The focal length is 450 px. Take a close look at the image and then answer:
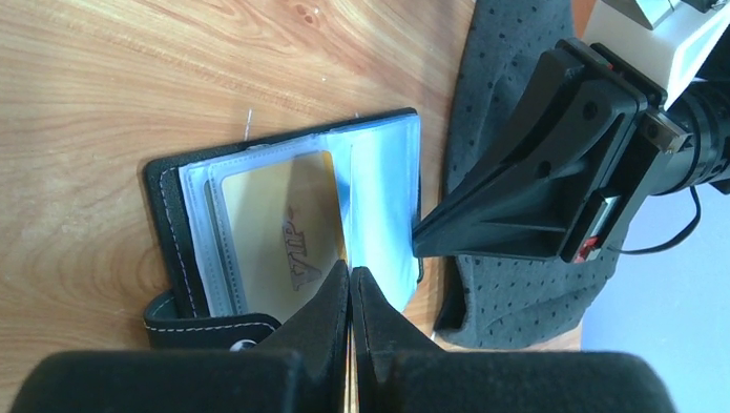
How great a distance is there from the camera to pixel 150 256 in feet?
0.460

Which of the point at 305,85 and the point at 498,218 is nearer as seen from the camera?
the point at 305,85

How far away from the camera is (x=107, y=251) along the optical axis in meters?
0.129

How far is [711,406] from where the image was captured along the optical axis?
699 mm

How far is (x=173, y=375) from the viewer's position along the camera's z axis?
33 millimetres

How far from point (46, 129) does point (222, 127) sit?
55 millimetres

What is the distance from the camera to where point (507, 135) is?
23.5cm

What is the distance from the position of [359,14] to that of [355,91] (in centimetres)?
3.8

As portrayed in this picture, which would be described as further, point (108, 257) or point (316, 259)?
point (316, 259)

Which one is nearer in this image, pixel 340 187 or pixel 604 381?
pixel 604 381

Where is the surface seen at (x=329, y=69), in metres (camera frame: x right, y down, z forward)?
(-0.016, -0.061, 0.205)

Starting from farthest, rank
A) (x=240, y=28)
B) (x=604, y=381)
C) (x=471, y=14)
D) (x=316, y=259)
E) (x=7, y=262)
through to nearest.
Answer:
(x=471, y=14), (x=316, y=259), (x=240, y=28), (x=7, y=262), (x=604, y=381)

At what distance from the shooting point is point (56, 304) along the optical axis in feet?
0.389

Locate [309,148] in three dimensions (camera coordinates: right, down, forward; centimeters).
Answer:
(-2.2, -2.3, 18.3)

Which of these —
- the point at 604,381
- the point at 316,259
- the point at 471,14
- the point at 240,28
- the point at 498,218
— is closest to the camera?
the point at 604,381

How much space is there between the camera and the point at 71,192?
12.1 cm

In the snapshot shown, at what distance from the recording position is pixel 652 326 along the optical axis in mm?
750

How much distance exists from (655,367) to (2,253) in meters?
0.890

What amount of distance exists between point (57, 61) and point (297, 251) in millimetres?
99

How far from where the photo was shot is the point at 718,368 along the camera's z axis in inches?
27.50

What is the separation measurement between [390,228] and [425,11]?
13.8 centimetres

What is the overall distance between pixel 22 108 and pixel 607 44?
0.755 ft

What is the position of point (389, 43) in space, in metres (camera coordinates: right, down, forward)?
(0.013, -0.086, 0.243)
